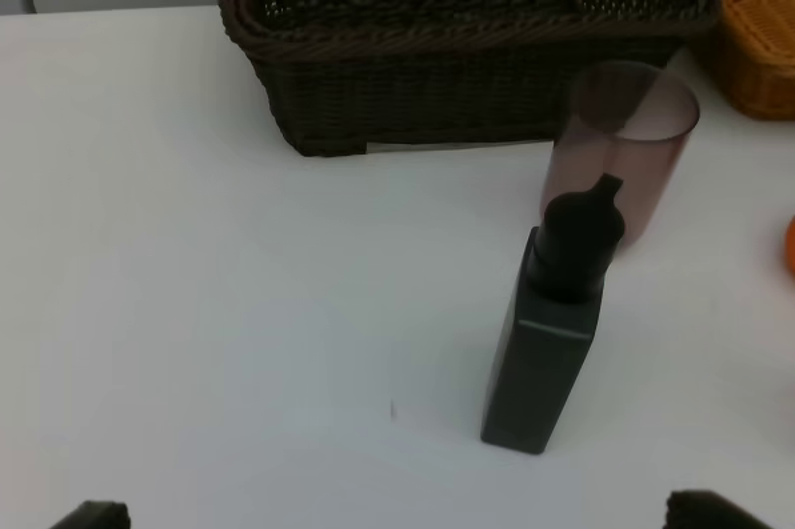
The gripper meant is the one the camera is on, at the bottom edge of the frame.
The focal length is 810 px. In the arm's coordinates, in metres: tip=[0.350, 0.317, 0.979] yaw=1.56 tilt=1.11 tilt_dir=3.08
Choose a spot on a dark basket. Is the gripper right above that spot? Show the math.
Dark basket: pixel (355, 73)
Where the gripper would land: below the picture
Gap right in the picture ≈ 0.004 m
Gap up in the picture ≈ 0.356 m
Picture right, in the arm's axes = (cos(yaw), sin(yaw)) = (cos(1.56), sin(1.56)) = (0.011, 1.000)
Picture up, in the arm's axes = (-sin(yaw), cos(yaw)) = (-1.000, 0.011)
Move = gap right × picture right + gap up × picture up = 0.004 × (0.011, 1.000) + 0.356 × (-1.000, 0.011) = (-0.356, 0.008) m
Goal = tip + move = (0.350, 0.317) + (-0.356, 0.008) = (-0.006, 0.325) m
Length of the move = √((-0.356)² + 0.008²) = 0.356 m
Lined up (within 0.02 m)? 0.356 ≥ 0.02, so no
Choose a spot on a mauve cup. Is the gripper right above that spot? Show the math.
Mauve cup: pixel (632, 116)
Where the gripper would land: below the picture
Gap right in the picture ≈ 0.162 m
Gap up in the picture ≈ 0.332 m
Picture right, in the arm's axes = (cos(yaw), sin(yaw)) = (cos(1.56), sin(1.56)) = (0.011, 1.000)
Picture up, in the arm's axes = (-sin(yaw), cos(yaw)) = (-1.000, 0.011)
Move = gap right × picture right + gap up × picture up = 0.162 × (0.011, 1.000) + 0.332 × (-1.000, 0.011) = (-0.330, 0.166) m
Goal = tip + move = (0.350, 0.317) + (-0.330, 0.166) = (0.020, 0.483) m
Length of the move = √((-0.330)² + 0.166²) = 0.369 m
Lined up (within 0.02 m)? 0.369 ≥ 0.02, so no
